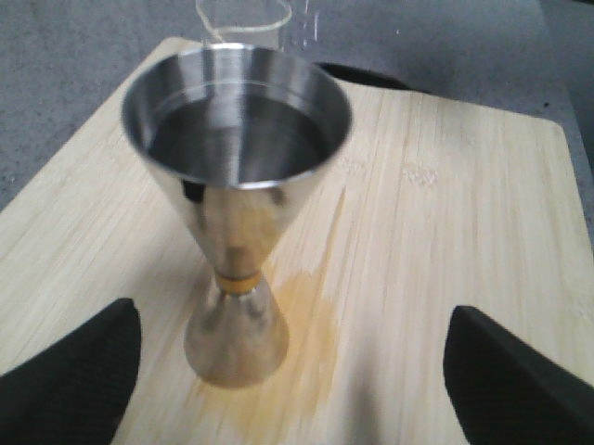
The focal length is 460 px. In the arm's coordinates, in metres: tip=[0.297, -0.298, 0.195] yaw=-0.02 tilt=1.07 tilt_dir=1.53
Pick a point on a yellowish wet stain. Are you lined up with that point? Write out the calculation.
Yellowish wet stain: at (306, 316)
Spot straight below the gripper: (283, 414)
Offset right in the image ≈ 0.009 m
Offset up in the image ≈ 0.038 m
Image right, in the arm's axes = (cos(yaw), sin(yaw)) = (cos(-0.02), sin(-0.02)) = (1.000, -0.020)
Image up, in the arm's axes = (-sin(yaw), cos(yaw)) = (0.020, 1.000)
Move = offset right × image right + offset up × image up = 0.009 × (1.000, -0.020) + 0.038 × (0.020, 1.000) = (0.010, 0.038) m
Target = tip + move = (0.297, -0.298) + (0.010, 0.038) = (0.307, -0.260) m
Length of the move = √(0.010² + 0.038²) = 0.039 m
Lined up (within 0.02 m)? 0.039 ≥ 0.02, so no
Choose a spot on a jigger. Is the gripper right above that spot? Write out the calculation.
Jigger: at (237, 233)
Spot straight below the gripper: (283, 414)
Offset right in the image ≈ -0.015 m
Offset up in the image ≈ 0.010 m
Image right, in the arm's axes = (cos(yaw), sin(yaw)) = (cos(-0.02), sin(-0.02)) = (1.000, -0.020)
Image up, in the arm's axes = (-sin(yaw), cos(yaw)) = (0.020, 1.000)
Move = offset right × image right + offset up × image up = -0.015 × (1.000, -0.020) + 0.010 × (0.020, 1.000) = (-0.015, 0.010) m
Target = tip + move = (0.297, -0.298) + (-0.015, 0.010) = (0.282, -0.288) m
Length of the move = √((-0.015)² + 0.010²) = 0.018 m
Lined up (within 0.02 m)? 0.018 < 0.02, so yes
